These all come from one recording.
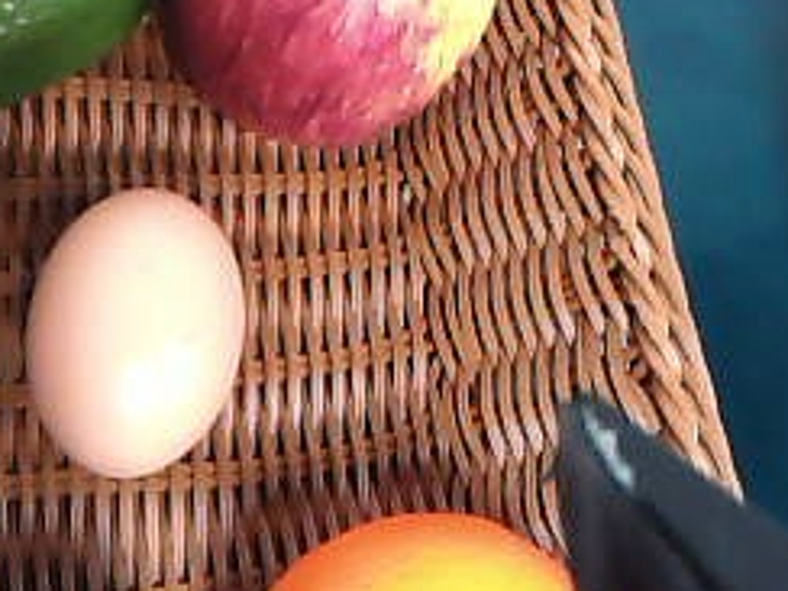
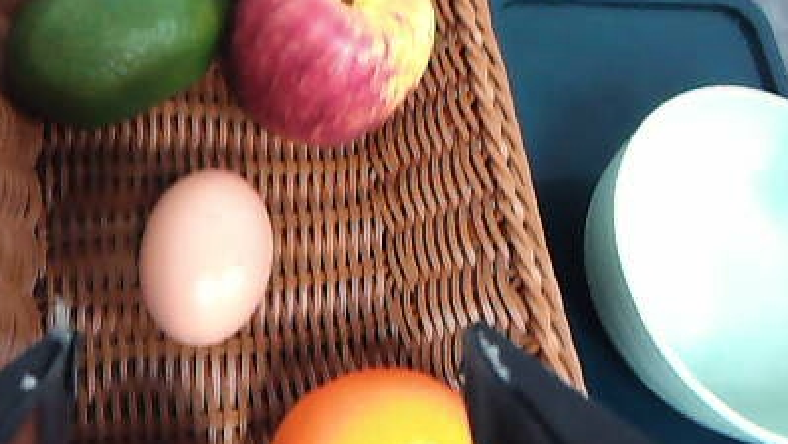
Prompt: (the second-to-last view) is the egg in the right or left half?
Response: Left.

